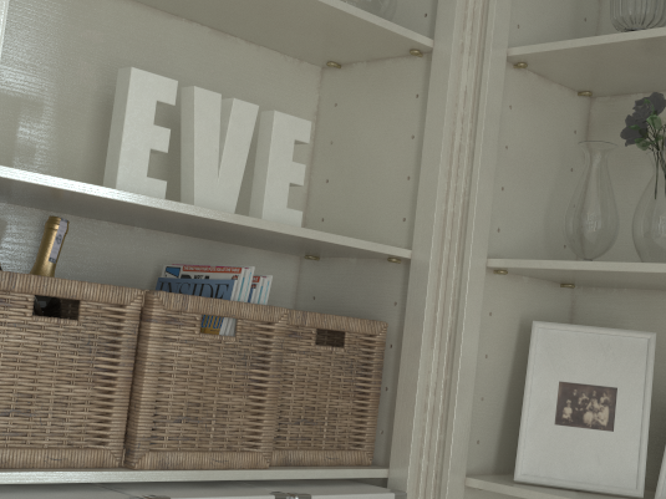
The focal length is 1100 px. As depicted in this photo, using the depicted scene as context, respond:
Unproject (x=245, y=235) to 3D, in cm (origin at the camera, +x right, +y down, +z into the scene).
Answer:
(-15, -2, 198)

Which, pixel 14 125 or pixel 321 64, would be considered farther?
pixel 321 64

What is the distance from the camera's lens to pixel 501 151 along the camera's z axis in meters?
2.13

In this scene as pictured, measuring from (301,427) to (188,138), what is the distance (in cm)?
54

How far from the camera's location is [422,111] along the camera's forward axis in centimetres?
213

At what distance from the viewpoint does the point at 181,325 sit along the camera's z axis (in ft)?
5.68

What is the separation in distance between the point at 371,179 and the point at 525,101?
0.35 meters

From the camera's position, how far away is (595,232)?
2074mm

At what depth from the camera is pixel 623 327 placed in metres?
2.22

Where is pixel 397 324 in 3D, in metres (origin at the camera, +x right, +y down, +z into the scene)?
(0.12, 0.14, 2.10)

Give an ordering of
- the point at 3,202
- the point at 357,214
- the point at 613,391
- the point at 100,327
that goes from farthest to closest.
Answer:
the point at 357,214
the point at 613,391
the point at 3,202
the point at 100,327

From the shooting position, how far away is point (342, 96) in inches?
90.6

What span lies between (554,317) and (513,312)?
0.46 feet

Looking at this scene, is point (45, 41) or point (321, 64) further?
point (321, 64)

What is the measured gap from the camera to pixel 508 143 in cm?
215

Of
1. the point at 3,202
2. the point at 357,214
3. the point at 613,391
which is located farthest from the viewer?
the point at 357,214

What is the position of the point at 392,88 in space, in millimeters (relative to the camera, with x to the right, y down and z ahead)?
(120, -321, 2200)

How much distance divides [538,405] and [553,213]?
42cm

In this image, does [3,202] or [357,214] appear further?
[357,214]

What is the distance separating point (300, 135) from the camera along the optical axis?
78.5 inches

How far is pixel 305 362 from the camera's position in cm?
196

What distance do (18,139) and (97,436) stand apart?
54 centimetres

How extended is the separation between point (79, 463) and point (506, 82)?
1081 mm
